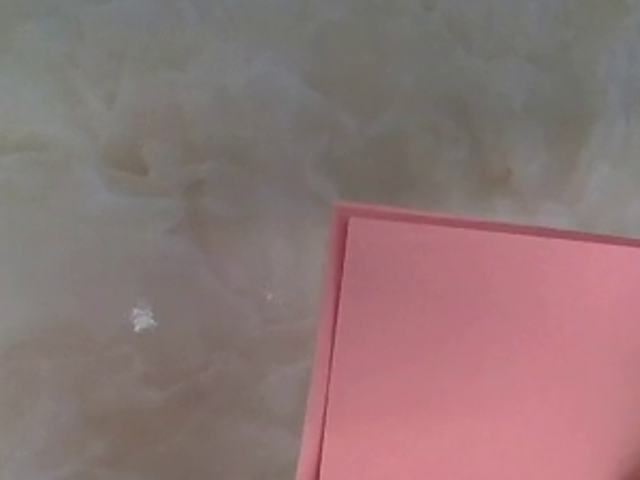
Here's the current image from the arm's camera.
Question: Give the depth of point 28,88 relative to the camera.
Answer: Close to 222 millimetres.

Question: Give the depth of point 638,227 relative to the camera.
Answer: Close to 382 millimetres.

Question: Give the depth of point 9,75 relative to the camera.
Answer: Close to 219 millimetres.

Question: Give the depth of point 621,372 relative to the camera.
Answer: Close to 132 millimetres.

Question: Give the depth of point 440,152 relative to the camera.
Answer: Close to 310 millimetres.

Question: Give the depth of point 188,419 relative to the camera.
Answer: Close to 243 millimetres.

